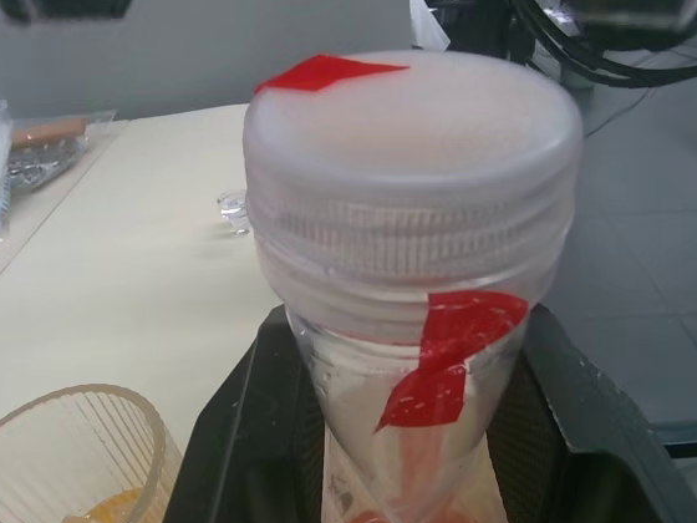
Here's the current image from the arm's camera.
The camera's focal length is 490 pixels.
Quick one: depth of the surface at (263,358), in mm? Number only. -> 64
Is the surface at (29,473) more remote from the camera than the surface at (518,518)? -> Yes.
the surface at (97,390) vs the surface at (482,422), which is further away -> surface at (97,390)
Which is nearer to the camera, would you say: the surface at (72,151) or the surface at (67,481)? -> surface at (67,481)
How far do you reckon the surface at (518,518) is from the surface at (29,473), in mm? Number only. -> 164
